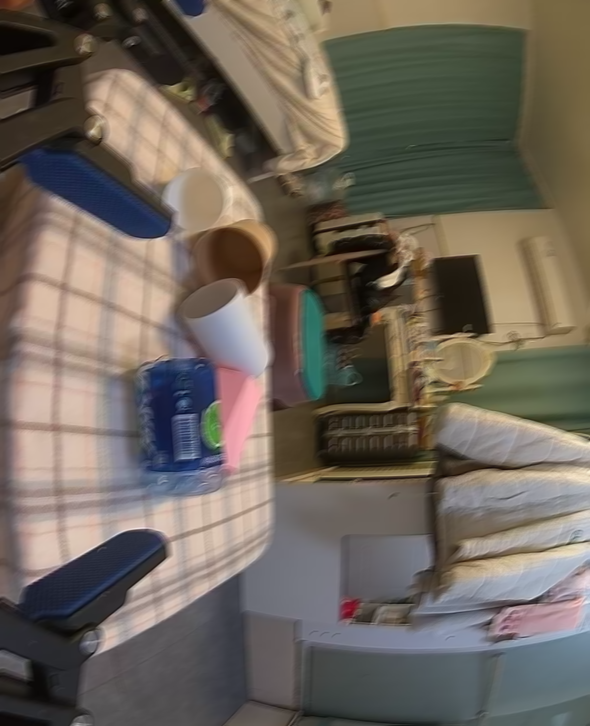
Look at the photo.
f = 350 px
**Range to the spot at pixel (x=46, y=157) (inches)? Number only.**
2.1

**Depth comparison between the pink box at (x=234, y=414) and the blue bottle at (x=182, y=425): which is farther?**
pink box

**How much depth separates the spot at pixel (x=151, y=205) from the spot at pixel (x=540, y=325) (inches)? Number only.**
93.2

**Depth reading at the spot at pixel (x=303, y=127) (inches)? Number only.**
56.9

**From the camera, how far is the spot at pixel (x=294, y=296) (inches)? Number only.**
36.5

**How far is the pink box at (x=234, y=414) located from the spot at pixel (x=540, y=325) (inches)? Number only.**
120.1

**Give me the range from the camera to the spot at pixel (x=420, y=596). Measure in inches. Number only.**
39.0

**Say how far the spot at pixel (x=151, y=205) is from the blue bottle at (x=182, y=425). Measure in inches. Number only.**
7.7

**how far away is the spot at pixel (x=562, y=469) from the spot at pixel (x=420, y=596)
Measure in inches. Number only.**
25.8

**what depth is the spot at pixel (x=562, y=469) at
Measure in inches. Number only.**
33.4

